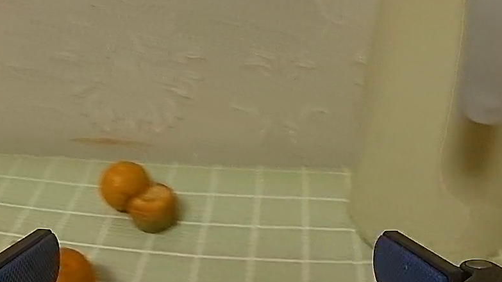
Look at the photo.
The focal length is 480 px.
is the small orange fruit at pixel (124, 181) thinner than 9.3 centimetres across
yes
